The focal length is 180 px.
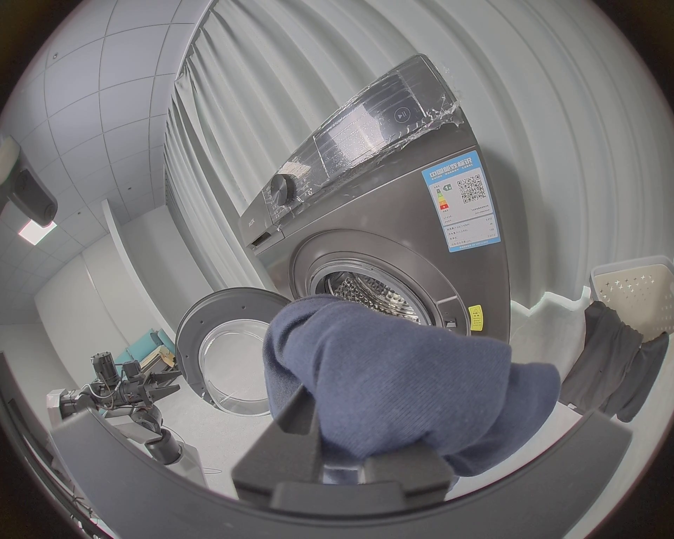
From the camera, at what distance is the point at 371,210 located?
0.249 metres

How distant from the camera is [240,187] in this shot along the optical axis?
1233mm

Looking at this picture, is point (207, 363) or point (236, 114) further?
point (236, 114)

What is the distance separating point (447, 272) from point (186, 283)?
4.451 metres

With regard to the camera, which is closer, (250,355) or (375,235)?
(375,235)

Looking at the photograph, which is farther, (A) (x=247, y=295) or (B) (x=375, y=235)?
(A) (x=247, y=295)

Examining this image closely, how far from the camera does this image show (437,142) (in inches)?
6.18

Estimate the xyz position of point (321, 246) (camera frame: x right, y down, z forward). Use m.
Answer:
(-0.032, -0.046, 0.363)

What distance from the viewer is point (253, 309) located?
463 mm

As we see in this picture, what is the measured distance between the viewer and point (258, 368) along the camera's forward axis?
48.7 cm

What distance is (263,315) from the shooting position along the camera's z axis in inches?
18.62

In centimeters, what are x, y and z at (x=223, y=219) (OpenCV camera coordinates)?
(-94.7, -41.5, 134.7)

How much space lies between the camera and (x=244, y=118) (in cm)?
87.4

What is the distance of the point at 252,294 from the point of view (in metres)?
0.461

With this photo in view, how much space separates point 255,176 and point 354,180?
1.141 metres

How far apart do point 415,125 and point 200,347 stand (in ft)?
2.143

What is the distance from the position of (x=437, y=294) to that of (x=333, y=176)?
239mm
